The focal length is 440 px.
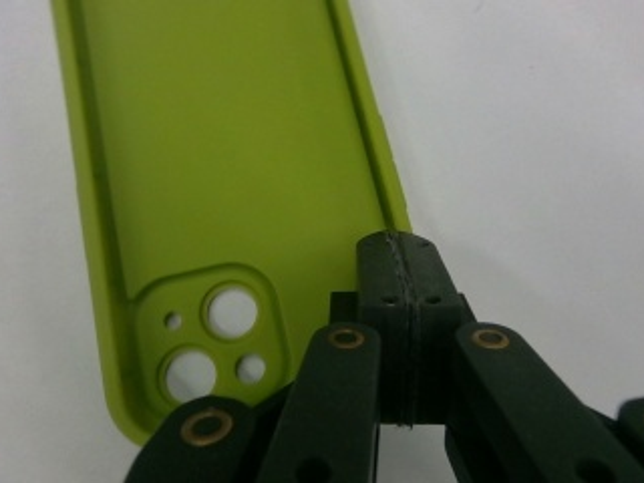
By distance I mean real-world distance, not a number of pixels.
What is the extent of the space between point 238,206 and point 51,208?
5.3 cm

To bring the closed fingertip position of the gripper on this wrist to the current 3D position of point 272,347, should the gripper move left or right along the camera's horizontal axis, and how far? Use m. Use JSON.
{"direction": "left", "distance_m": 0.028}

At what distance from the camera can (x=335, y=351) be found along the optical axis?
0.065 metres

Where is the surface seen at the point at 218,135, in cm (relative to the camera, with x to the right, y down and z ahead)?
(-2.4, -2.5, 10.5)

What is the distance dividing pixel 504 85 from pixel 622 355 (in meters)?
0.086

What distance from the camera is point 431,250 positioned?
8.7 cm

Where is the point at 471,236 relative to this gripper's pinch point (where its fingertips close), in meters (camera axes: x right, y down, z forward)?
(0.025, -0.008, 0.010)

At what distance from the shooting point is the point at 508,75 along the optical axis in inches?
5.18

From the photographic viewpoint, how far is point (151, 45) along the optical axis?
4.34 inches

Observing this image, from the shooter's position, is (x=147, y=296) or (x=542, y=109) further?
(x=542, y=109)

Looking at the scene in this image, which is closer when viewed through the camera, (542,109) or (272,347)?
(272,347)

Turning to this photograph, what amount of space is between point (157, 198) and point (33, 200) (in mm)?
40

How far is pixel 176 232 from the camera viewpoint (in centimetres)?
10.1

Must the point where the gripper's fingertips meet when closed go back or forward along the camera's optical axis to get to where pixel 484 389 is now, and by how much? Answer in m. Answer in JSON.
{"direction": "back", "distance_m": 0.055}

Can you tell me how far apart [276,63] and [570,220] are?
0.094 meters

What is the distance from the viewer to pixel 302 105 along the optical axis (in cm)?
10.8

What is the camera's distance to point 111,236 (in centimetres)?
10.0

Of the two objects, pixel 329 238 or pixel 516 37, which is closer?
pixel 329 238

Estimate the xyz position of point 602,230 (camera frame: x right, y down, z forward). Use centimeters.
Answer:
(8.3, -0.3, 12.3)

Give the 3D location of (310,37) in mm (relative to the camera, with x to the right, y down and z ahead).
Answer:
(-3, -55, 117)

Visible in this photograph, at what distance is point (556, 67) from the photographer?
0.437 ft

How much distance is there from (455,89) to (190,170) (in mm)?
81

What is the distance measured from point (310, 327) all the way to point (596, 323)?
0.273 feet

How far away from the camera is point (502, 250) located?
0.396 ft

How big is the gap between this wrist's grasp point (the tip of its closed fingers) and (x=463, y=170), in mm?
39
